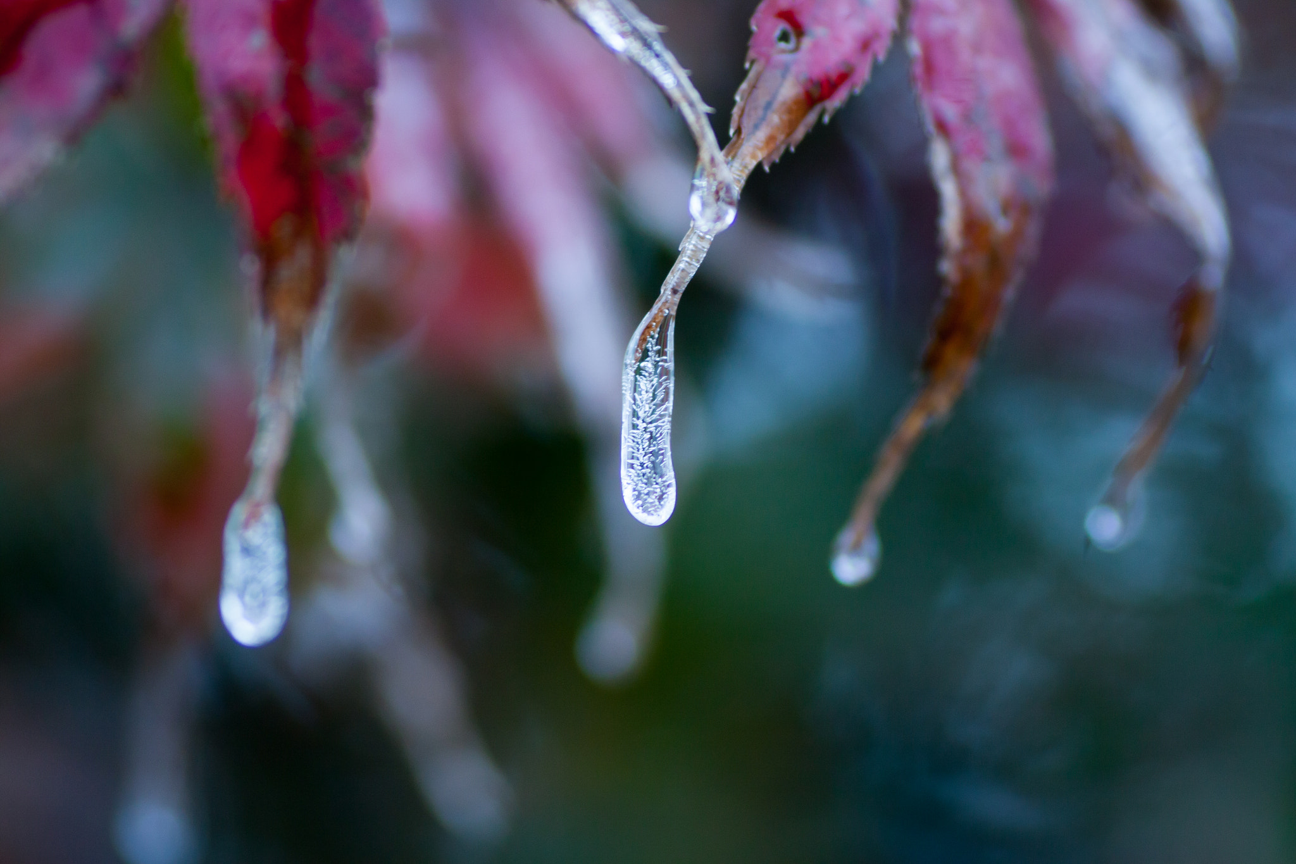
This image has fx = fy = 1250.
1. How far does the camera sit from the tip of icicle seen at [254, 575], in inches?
3.0
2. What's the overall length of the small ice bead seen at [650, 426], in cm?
1.2
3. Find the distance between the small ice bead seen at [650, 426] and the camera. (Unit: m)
0.069
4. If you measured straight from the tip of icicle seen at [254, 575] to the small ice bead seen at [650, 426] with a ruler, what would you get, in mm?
27
